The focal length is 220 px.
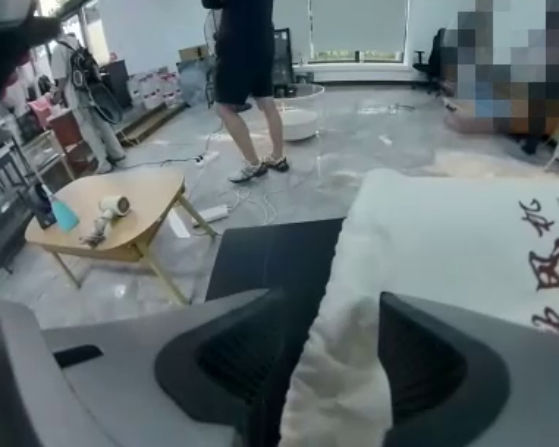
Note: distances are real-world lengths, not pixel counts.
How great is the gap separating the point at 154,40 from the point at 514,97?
5.683 meters

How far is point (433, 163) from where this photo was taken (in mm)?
1380

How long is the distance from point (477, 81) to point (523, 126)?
121.7 centimetres

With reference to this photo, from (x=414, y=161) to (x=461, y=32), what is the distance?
2841 millimetres

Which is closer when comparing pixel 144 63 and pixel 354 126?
pixel 354 126

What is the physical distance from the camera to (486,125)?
1461mm

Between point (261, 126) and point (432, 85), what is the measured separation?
3.103 meters

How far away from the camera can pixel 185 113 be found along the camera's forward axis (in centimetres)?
331.2

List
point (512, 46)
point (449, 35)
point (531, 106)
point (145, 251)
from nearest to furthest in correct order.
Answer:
point (145, 251) < point (531, 106) < point (512, 46) < point (449, 35)

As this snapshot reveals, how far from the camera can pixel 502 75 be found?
5.033ft

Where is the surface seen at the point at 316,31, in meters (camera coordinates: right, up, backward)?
(0.466, 3.199, -2.854)

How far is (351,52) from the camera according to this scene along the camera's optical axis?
3.007m

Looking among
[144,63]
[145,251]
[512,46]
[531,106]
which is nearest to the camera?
[145,251]

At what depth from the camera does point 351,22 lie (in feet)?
8.622

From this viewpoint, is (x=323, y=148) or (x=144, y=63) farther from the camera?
(x=144, y=63)

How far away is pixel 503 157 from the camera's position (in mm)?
1253

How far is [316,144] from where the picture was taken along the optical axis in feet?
6.120

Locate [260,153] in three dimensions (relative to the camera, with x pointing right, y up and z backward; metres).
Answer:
(-0.182, 0.614, -1.913)

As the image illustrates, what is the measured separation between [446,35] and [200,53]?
424.2cm

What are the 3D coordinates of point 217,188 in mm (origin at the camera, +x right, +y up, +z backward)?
(-463, 253, -1656)

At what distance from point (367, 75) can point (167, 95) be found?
351.4 cm

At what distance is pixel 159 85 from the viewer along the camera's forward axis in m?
3.221

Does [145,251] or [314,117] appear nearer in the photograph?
[145,251]
